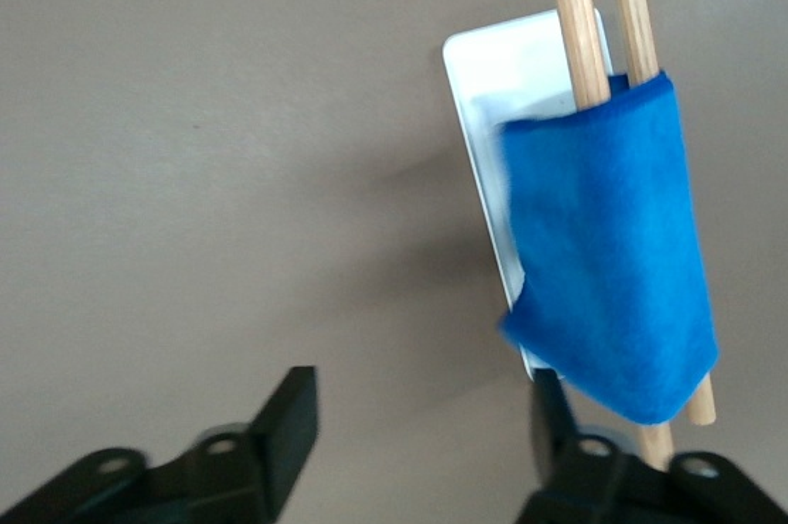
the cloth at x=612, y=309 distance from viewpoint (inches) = 10
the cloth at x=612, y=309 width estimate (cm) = 9
